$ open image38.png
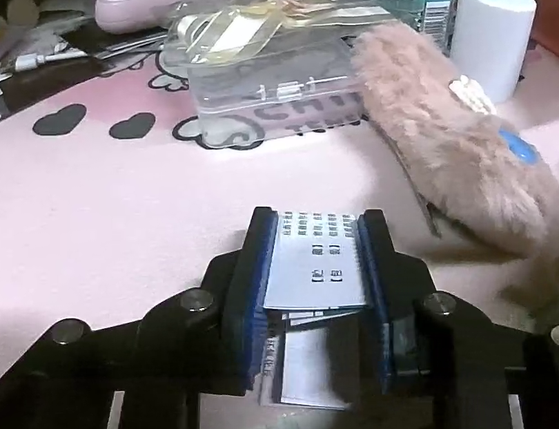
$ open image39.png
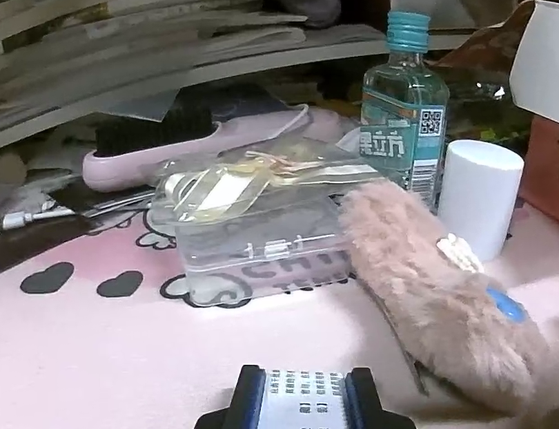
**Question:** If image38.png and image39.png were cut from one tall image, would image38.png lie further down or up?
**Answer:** down

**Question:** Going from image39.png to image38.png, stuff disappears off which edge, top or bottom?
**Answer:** top

